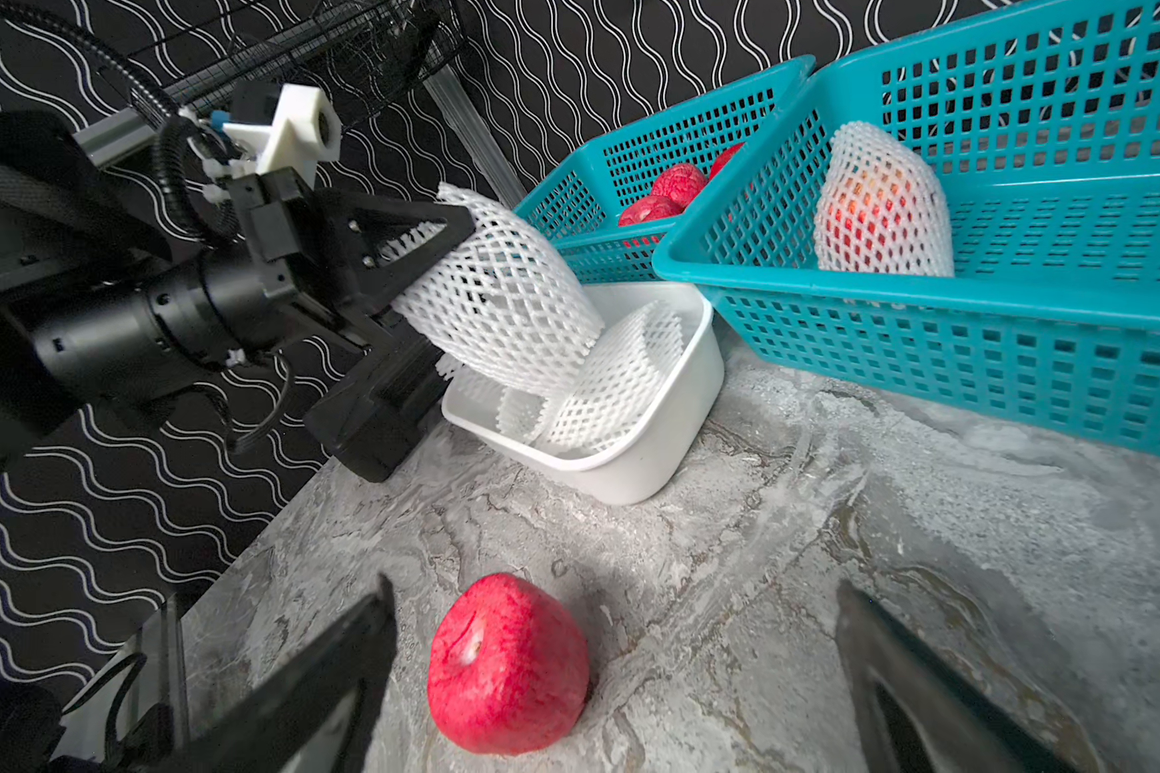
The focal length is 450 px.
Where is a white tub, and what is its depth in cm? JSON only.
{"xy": [655, 457], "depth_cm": 27.6}
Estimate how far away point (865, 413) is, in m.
0.27
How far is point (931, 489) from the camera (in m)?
0.22
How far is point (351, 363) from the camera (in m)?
0.68
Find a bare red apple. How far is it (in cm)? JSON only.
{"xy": [508, 665], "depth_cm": 19.7}
